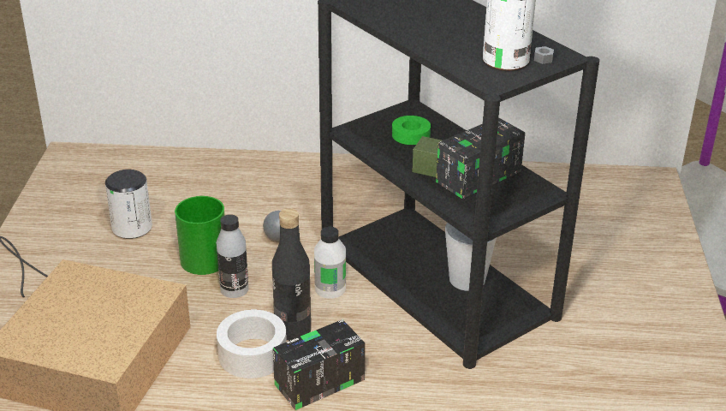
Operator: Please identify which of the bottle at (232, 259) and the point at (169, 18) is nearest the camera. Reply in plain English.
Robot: That's the bottle at (232, 259).
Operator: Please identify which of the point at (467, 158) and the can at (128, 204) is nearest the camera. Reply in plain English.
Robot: That's the point at (467, 158).
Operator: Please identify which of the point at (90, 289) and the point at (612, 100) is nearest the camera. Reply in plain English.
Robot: That's the point at (90, 289).
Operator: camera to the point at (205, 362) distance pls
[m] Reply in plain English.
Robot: 1.72 meters.
